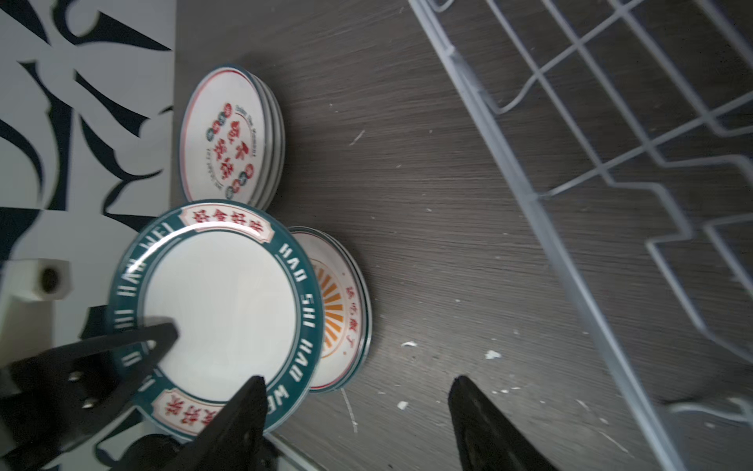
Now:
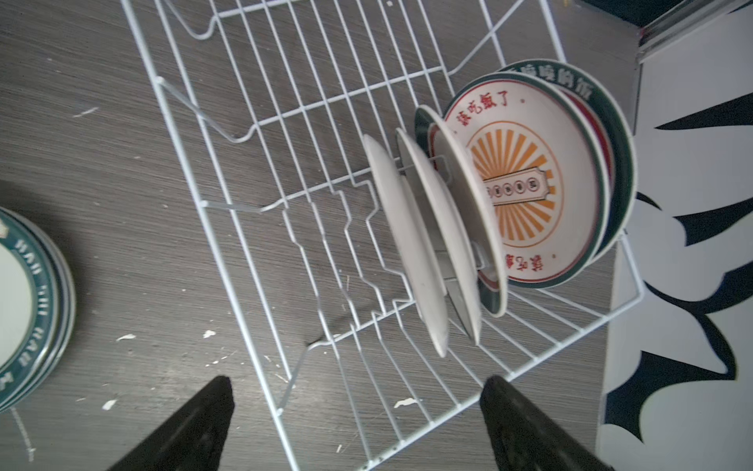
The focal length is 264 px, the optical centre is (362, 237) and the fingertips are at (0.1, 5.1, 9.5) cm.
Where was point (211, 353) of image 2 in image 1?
[498, 379]
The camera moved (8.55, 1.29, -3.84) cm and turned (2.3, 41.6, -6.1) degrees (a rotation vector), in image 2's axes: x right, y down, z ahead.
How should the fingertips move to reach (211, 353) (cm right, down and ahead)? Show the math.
In image 1: (498, 379)
Lens distortion: small
With the camera's turn undone = (498, 379) rotated by (-2.3, -41.6, 6.1) degrees = (280, 386)
Disparity in x = 280 − 211 = 69 px
Pixels from centre = 280 − 362 = -82 px
Depth = (focal length × move right − pixels from centre × move ahead) ÷ disparity = (264 × 8.55 − (-82) × (-3.84)) ÷ 69 = (2257.2 − 314.88) ÷ 69 = 1942.32 ÷ 69 = 28.1 cm
Right of the camera ≈ -16.1 cm
Down from the camera ≈ 11.5 cm
Offset = (right, down, depth) − fingertips = (-16.1, 11.5, 28.1) − (0.1, 5.1, 9.5) = (-16.2, 6.4, 18.6) cm
If I closed now, would that point be between the fingertips? no
